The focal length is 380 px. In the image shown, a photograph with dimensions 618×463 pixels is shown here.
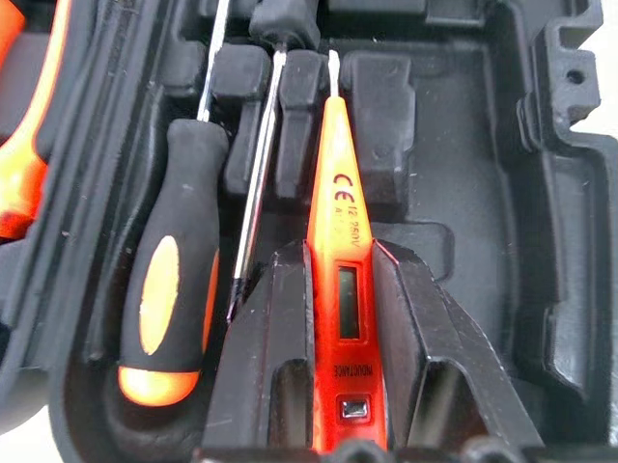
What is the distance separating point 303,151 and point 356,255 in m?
0.040

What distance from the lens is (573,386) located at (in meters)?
0.090

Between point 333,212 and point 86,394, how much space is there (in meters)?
0.079

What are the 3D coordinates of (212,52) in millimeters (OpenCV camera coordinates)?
(-32, -61, 126)

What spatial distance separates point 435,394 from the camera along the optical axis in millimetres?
62

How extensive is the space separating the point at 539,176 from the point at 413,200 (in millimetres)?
35

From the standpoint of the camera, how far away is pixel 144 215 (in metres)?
0.113

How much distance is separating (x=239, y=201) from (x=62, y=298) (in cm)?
5.5

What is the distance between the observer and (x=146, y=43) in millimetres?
121

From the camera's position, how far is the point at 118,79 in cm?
11.8

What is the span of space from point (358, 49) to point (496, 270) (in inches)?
3.58

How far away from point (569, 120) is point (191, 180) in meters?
0.108

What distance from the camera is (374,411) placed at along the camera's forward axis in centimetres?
8.3

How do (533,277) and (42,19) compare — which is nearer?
(533,277)

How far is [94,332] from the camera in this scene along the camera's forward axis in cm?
10.2

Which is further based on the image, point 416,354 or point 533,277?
point 533,277

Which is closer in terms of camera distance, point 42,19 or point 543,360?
point 543,360

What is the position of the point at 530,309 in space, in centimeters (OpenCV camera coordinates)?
(6.1, 2.0, 10.3)

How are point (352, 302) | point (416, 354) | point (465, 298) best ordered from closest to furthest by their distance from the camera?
point (416, 354) → point (352, 302) → point (465, 298)

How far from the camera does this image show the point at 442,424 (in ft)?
0.203

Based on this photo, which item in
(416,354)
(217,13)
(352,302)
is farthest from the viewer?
(217,13)

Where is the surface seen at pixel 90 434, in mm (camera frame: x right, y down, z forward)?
(-55, 50, 95)

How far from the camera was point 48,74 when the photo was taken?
0.393ft
